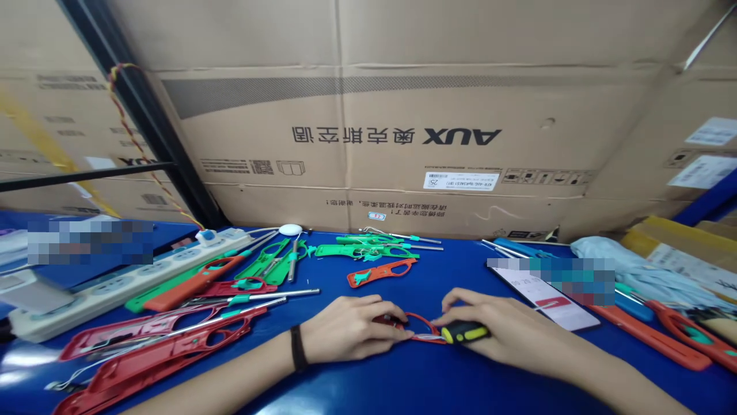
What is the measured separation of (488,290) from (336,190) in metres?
0.397

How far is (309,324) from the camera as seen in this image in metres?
0.225

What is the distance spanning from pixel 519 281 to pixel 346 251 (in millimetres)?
347

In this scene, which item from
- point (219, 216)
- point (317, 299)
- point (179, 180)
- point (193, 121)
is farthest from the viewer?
point (219, 216)

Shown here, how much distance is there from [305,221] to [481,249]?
458 millimetres

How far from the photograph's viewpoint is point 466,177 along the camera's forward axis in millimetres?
381

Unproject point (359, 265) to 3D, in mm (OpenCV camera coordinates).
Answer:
(-31, 159, 383)

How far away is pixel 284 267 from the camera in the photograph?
1.203 feet

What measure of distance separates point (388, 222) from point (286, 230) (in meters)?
0.267

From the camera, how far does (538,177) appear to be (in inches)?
14.61

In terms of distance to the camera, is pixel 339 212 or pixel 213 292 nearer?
pixel 213 292

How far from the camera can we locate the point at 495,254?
16.91 inches

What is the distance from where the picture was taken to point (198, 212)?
479mm

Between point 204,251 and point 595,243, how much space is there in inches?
33.87

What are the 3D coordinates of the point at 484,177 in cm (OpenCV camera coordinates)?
(22.5, -8.2, 37.7)

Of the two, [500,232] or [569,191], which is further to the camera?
[500,232]

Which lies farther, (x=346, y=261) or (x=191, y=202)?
(x=191, y=202)

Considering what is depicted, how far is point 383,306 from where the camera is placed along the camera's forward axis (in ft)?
0.769

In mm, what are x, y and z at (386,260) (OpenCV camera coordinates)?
(25, 150, 394)

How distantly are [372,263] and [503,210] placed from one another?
341mm

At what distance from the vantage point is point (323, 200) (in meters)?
0.452

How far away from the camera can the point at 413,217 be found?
18.09 inches

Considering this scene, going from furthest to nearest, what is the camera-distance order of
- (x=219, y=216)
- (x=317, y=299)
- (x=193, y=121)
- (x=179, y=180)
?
(x=219, y=216), (x=179, y=180), (x=193, y=121), (x=317, y=299)
